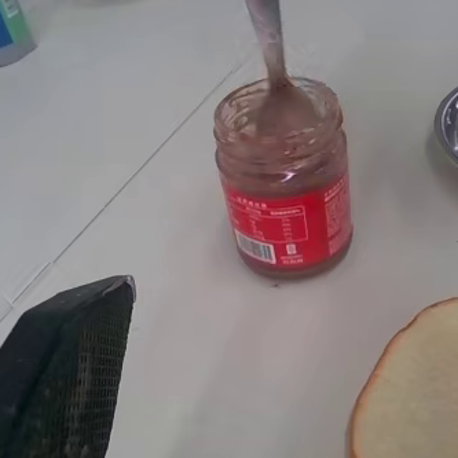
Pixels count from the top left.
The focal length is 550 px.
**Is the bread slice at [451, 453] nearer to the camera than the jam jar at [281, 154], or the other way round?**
bread slice

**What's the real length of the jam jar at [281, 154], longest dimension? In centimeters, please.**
8.1

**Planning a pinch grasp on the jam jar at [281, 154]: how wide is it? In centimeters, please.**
5.2

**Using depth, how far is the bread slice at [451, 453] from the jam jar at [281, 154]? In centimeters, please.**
12.2

